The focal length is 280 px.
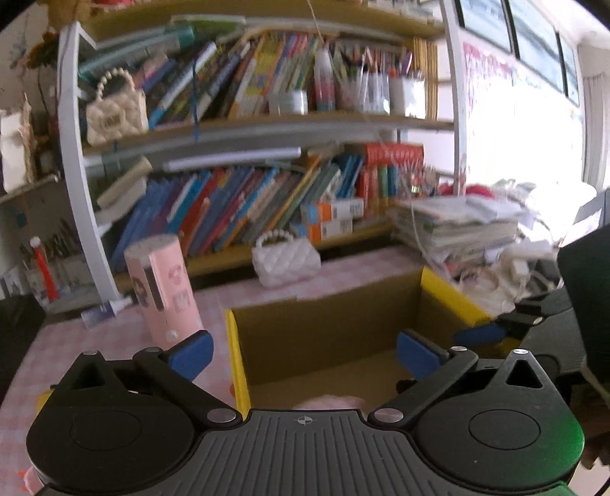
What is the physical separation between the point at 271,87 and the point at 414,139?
0.606 m

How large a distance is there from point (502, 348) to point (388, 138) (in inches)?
35.51

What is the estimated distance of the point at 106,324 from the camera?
1.458 ft

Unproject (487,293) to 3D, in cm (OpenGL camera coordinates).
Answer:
(34.0, -5.7, -45.7)

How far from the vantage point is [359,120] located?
0.570 m

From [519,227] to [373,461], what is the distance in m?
0.722

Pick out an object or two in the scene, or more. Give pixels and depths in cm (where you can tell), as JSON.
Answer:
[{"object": "white quilted purse", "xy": [286, 261], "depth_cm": 54.4}, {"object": "pink checked tablecloth", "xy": [236, 294], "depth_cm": 53.8}, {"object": "bookshelf", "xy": [244, 130]}, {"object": "tall pink cylinder", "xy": [164, 286], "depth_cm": 33.5}, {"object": "open cardboard box", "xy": [328, 332], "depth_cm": 32.0}]

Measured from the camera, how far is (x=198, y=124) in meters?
0.463

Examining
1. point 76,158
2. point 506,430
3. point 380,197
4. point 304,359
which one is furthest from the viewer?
point 380,197

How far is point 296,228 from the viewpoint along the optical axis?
25.69 inches

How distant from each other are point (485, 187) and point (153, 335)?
95.5 centimetres

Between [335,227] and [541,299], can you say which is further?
[335,227]

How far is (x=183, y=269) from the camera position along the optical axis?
0.370 meters

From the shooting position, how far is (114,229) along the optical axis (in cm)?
53.2

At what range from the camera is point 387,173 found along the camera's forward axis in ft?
2.469

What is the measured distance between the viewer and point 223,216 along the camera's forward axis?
2.008 feet

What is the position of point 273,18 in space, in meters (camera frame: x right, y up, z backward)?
(-0.075, 0.567, -0.477)

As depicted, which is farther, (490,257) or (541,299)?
(490,257)
